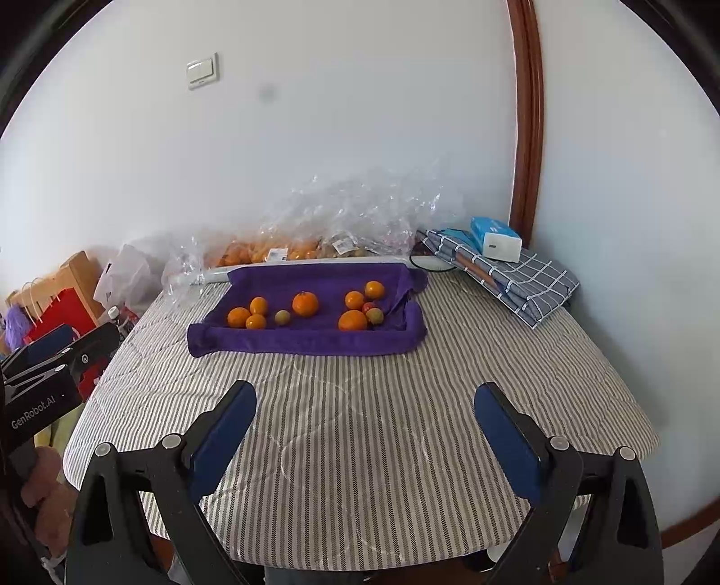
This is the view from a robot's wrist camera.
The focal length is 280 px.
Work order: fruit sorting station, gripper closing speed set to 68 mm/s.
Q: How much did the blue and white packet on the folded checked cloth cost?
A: The photo can't show what the packet cost, so I can't tell.
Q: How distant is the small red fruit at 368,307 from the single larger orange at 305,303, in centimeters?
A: 10.1 cm
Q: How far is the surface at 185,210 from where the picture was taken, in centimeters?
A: 62.1 cm
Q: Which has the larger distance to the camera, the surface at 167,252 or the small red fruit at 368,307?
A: the surface at 167,252
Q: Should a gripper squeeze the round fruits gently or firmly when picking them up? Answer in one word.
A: Gently
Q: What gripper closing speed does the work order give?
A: The work order gives a gripper closing speed of 68 mm/s.
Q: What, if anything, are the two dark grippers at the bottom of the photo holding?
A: They are both open and holding nothing.
